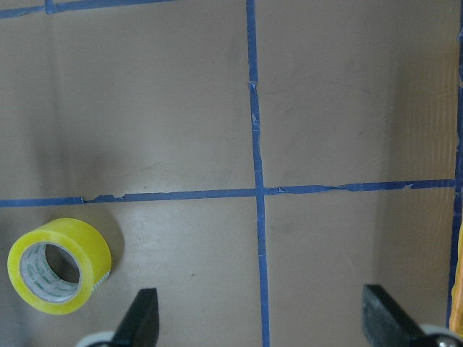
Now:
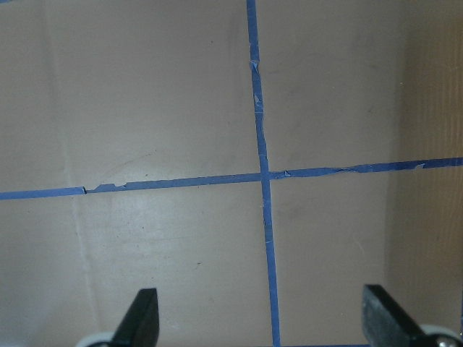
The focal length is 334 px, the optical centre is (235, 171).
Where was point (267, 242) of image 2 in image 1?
[260, 256]
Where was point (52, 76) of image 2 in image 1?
[56, 88]
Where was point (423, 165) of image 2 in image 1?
[411, 186]
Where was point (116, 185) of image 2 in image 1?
[115, 196]
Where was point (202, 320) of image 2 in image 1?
[194, 331]
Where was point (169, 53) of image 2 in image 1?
[171, 71]
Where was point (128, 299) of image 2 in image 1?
[122, 308]
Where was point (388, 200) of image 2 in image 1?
[377, 218]
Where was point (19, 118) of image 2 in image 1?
[22, 128]
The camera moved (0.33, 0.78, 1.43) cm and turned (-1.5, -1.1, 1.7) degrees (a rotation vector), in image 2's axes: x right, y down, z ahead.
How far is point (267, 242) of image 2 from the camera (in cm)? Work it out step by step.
In image 1: (260, 256)
Lens distortion: small
Corrected for the turn = (260, 256) rotated by (1.5, 1.1, -1.7) degrees = (269, 246)
Shift in y = 246 - 242 = 4 px, too small to triangulate
Depth ≈ 41.6 cm
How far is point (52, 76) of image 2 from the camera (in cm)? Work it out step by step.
In image 1: (56, 88)
Lens distortion: small
Corrected for the turn = (56, 88) rotated by (1.5, 1.1, -1.7) degrees = (61, 85)
Shift in x = 61 - 52 = 9 px, too small to triangulate
Depth ≈ 40.0 cm
